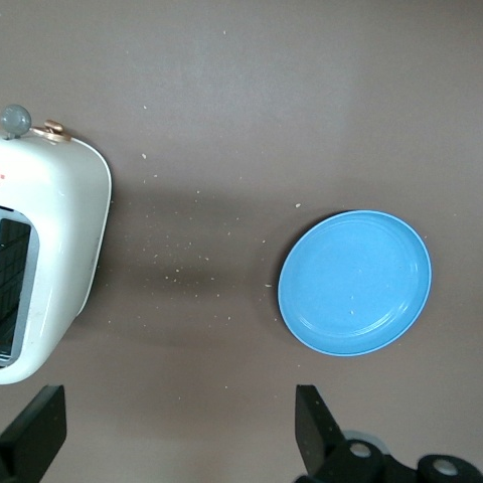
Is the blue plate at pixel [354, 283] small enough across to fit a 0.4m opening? yep
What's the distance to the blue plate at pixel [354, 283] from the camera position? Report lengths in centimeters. roughly 51cm
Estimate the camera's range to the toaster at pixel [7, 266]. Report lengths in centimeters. roughly 36cm
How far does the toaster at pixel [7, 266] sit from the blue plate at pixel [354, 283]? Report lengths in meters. roughly 0.41m
